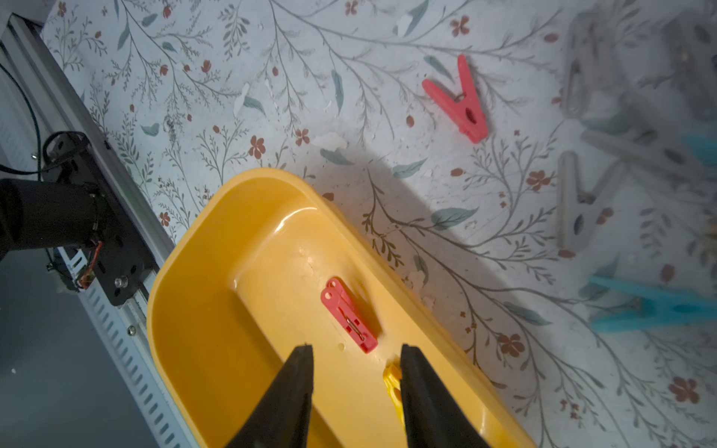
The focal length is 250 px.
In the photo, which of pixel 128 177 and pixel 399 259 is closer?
pixel 399 259

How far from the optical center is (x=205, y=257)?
18.9 centimetres

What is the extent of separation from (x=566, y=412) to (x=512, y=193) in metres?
0.135

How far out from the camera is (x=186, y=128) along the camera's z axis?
25.7 centimetres

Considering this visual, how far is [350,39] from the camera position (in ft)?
0.670

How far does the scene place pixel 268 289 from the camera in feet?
0.725

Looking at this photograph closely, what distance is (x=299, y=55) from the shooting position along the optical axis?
0.218m

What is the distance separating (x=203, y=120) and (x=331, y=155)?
0.144 metres

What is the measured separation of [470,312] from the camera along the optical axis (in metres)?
0.177

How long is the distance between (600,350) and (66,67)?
0.599 m

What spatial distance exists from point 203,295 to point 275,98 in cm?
16.9

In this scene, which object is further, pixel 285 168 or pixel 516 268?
pixel 285 168

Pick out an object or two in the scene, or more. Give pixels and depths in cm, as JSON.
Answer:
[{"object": "red clothespin", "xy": [349, 313], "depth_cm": 18.8}]

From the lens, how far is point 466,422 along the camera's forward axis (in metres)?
0.062

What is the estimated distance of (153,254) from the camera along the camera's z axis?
26.3 centimetres

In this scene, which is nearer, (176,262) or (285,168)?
(176,262)

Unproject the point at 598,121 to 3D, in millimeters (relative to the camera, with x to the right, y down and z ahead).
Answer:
(152, -57, 156)

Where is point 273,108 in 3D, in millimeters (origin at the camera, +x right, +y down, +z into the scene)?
(-73, -93, 226)
